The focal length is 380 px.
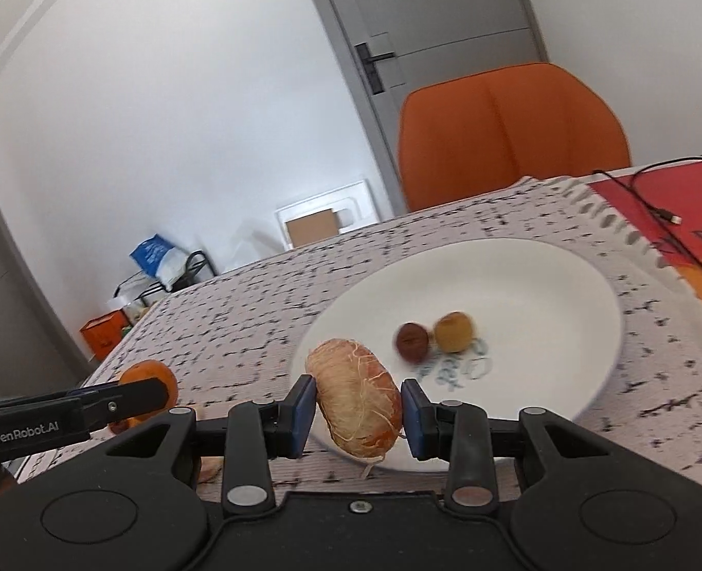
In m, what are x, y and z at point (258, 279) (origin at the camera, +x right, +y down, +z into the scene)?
(-0.122, -0.008, 0.501)

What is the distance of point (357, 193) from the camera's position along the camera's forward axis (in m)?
1.698

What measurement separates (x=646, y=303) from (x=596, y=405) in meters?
0.094

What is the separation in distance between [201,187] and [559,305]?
1.871 meters

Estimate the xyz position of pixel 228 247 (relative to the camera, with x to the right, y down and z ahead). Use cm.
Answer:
(-64.3, -19.8, 193.7)

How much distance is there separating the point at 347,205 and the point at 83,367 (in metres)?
2.233

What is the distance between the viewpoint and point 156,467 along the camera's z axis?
2.37 inches

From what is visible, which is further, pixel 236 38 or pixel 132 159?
pixel 132 159

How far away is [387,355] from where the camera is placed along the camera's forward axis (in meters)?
0.265

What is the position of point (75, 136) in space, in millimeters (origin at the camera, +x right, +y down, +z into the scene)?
(-1601, -871, 1679)

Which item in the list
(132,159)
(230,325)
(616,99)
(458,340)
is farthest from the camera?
(132,159)

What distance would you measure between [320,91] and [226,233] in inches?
33.58

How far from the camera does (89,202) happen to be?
6.171 feet

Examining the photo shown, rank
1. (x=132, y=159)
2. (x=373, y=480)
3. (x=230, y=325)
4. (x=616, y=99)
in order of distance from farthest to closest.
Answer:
(x=132, y=159), (x=616, y=99), (x=230, y=325), (x=373, y=480)

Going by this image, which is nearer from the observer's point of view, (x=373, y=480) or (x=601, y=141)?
(x=373, y=480)

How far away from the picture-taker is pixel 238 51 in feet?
4.736

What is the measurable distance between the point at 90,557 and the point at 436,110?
765 millimetres

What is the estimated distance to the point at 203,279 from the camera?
1.950m

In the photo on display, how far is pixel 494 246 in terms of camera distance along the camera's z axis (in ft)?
0.914

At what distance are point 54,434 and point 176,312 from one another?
1.386 feet

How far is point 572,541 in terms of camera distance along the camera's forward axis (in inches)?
1.55

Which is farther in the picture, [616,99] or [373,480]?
[616,99]

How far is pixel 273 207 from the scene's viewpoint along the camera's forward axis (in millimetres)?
1803
